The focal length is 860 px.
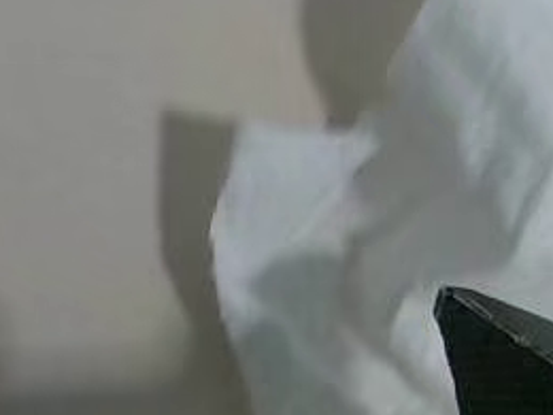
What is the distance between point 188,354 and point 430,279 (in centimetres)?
3.6

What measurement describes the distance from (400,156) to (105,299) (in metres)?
0.051

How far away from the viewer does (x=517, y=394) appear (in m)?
0.094

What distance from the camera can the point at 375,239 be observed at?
137 mm

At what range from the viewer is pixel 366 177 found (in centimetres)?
13.8

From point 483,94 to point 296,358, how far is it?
50 millimetres

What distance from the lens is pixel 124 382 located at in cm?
12.2

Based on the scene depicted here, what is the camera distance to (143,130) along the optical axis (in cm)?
12.9

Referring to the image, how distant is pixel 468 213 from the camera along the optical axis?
0.447 feet

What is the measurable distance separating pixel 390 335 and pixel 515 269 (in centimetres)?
1.9

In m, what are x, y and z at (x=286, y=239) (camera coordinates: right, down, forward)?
(0.001, 0.005, 0.131)

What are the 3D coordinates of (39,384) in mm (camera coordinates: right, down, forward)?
(-33, 25, 117)

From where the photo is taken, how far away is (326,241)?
0.135 m

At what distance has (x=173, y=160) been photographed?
131 mm

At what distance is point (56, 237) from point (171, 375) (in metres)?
0.026

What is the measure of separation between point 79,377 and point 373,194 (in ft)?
0.173

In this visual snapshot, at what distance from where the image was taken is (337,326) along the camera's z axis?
5.14 inches

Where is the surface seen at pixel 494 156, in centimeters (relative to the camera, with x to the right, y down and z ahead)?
(3.2, -0.8, 13.9)
